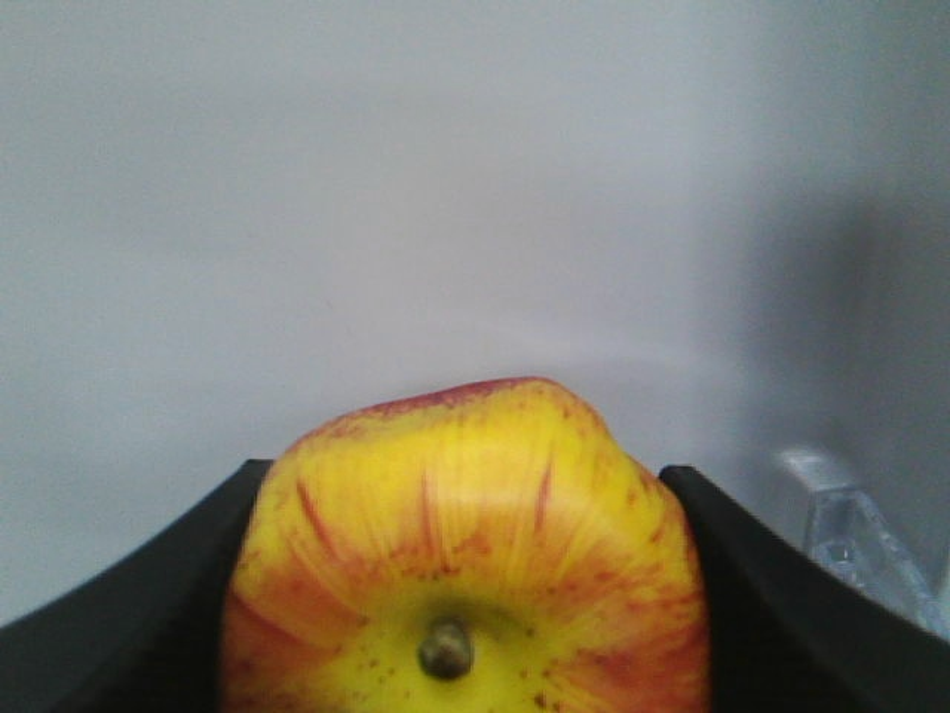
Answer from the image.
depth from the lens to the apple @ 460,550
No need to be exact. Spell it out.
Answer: Nine centimetres
